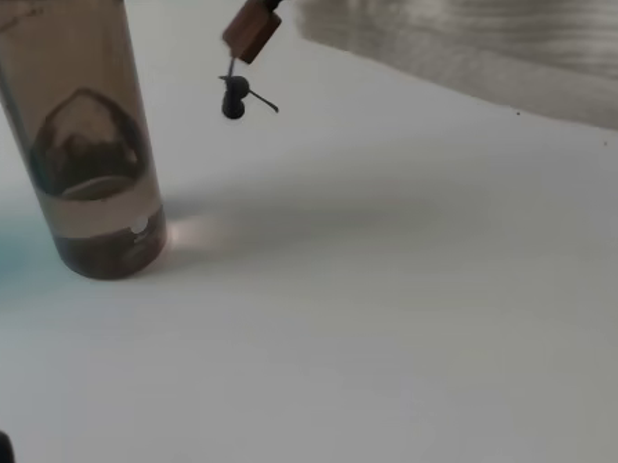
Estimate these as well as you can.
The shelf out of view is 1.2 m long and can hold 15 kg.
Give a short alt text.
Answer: Tinted glass on a pale surface
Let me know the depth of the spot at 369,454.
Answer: Approx. 400 mm
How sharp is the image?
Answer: Soft and somewhat blurry
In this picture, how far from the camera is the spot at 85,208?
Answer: Approx. 434 mm
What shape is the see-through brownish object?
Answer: A tapered cylinder
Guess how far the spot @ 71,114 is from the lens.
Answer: Approx. 398 mm
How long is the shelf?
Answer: The shelf is 1.2 m long.
